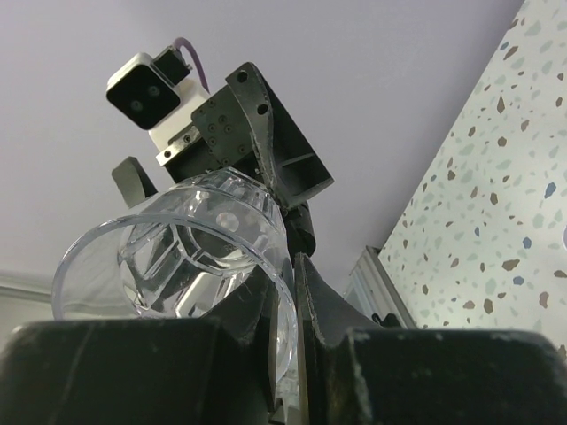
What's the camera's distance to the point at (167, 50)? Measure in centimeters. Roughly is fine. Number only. 26
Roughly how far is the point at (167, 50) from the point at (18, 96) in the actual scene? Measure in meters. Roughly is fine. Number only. 0.49
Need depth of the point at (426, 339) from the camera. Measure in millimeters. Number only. 33
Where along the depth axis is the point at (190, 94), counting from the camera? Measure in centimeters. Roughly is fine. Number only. 27
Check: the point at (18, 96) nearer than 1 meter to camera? Yep
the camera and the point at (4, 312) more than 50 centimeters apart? Yep
